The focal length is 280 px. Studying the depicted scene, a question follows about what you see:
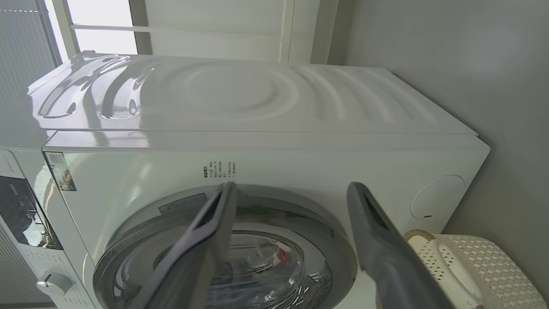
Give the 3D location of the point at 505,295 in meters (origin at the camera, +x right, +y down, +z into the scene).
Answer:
(0.317, 0.194, 0.372)

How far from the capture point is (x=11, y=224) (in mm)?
433

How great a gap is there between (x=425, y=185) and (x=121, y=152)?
495mm

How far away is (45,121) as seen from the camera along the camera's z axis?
42.5cm

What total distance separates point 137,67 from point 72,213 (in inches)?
13.74

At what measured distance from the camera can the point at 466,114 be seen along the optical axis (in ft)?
1.808

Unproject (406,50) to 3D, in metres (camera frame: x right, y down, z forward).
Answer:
(0.359, -0.283, 0.742)

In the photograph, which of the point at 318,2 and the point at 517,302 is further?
the point at 318,2

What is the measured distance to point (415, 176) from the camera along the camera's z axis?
18.95 inches

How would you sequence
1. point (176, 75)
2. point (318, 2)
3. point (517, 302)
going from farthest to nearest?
point (318, 2), point (176, 75), point (517, 302)

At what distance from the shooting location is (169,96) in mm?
524

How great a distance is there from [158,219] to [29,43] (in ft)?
3.863

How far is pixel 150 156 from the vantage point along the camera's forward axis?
1.292 ft

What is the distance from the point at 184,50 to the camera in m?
1.156

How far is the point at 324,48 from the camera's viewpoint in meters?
1.128

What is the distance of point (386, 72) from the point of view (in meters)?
0.751

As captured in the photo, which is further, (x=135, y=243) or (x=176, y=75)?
(x=176, y=75)

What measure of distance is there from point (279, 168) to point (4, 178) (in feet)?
1.269

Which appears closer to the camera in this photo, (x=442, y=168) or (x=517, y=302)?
(x=517, y=302)

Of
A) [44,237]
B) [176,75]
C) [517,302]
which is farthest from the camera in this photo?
[176,75]

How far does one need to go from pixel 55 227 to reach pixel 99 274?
0.101 meters

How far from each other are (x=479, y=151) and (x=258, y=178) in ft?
1.258

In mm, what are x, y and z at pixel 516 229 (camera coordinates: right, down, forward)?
(409, 128, 457)
